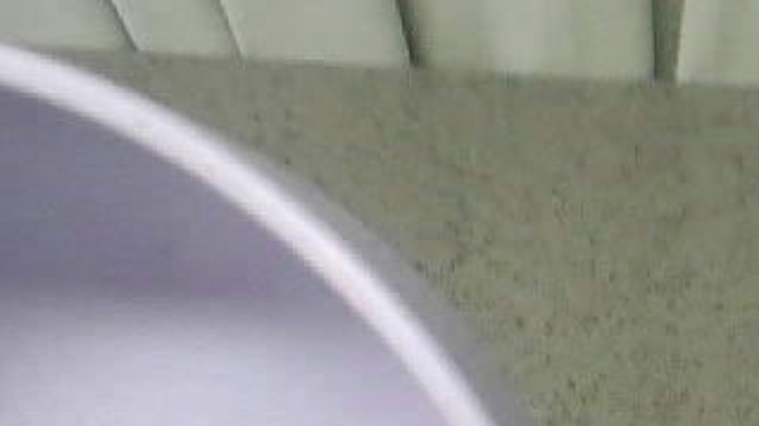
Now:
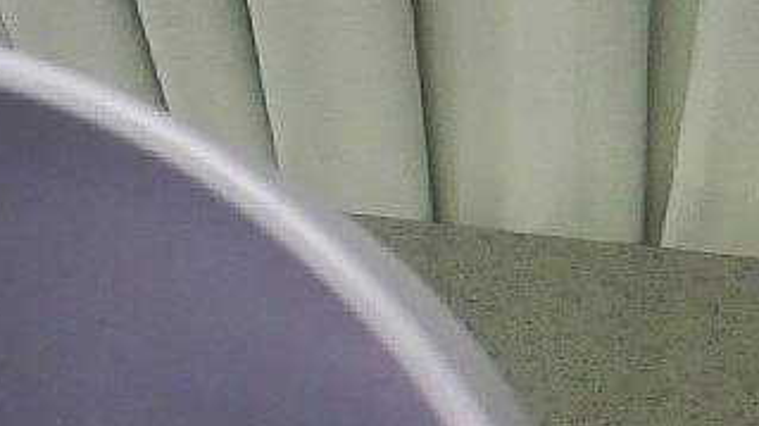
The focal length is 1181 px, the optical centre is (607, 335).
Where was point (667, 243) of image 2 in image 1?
[682, 76]
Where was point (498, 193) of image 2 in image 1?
[482, 26]
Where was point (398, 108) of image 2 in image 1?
out of view
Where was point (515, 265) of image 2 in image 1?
[507, 118]
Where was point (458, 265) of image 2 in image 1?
[441, 123]
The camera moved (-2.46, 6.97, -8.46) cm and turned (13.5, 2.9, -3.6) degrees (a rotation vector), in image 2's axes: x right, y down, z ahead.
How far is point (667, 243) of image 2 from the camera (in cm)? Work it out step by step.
In image 1: (682, 76)
Lens distortion: small
With the camera's turn undone = (682, 76) rotated by (-13.5, -2.9, 3.6) degrees = (628, 362)
Shift in y = 362 - 243 = 119 px
Pixels from centre = 362 - 335 = 27 px
Depth = (focal length * move down - pixels from centre * move ahead) / shift = (1181 * 6.97 - 27 * (-8.46)) / 119 = (8231.57 - (-228.42)) / 119 = 8459.99 / 119 = 71.1 cm
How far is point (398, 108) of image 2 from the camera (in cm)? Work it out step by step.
In image 1: out of view, so can't triangulate
Depth by eye: about 67.5 cm
